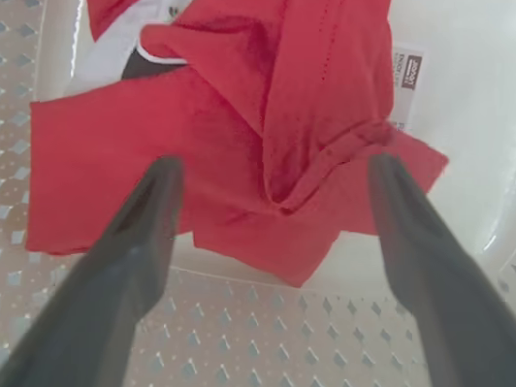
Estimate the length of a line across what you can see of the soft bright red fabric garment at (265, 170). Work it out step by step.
Actual size ≈ 12.5 cm
Endpoints: (161, 25), (325, 254)
Size in pixels = √((325 − 161)² + (254 − 25)²) = 282 px
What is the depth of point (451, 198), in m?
0.26
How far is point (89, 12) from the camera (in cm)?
20.6
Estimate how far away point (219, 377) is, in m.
0.20
